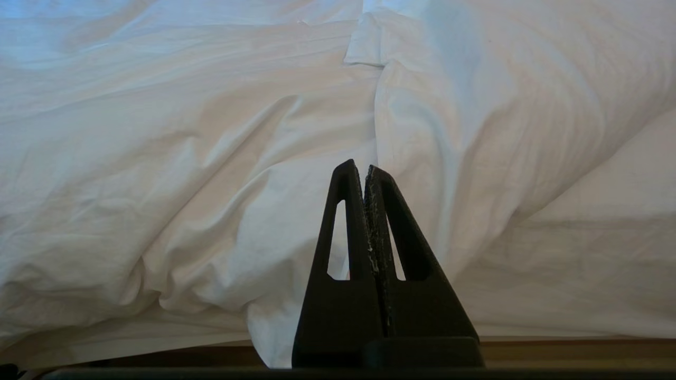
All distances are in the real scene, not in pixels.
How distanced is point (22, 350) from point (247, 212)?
41.1 centimetres

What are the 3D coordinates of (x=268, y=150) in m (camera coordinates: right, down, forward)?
(-0.063, -0.037, 0.305)

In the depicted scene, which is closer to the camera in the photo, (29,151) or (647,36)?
(29,151)

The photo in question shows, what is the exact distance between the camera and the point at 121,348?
1.510 ft

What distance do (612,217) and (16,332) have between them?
23.08 inches

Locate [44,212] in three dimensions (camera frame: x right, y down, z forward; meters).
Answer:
(-0.237, 0.017, 0.274)

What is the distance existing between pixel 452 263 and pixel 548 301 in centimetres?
22.3

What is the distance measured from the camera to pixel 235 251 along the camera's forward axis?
0.293 meters

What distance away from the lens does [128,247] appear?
0.286 m

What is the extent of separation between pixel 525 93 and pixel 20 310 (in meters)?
0.482

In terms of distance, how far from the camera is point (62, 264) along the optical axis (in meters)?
0.280

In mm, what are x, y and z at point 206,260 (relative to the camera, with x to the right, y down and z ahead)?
(-117, 60, 302)

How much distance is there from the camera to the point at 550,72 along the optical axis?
1.018ft

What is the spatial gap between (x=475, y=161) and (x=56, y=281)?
35.9 cm

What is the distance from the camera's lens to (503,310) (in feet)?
1.359

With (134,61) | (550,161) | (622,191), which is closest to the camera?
(550,161)

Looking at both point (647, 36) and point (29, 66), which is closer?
point (647, 36)

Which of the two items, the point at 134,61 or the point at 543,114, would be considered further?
the point at 134,61

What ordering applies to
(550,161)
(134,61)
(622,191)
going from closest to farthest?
(550,161), (622,191), (134,61)

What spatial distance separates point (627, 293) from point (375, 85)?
1.235 feet

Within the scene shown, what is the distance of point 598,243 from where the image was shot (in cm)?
35.6

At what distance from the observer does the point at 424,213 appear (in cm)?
26.6

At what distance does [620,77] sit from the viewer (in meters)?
0.324
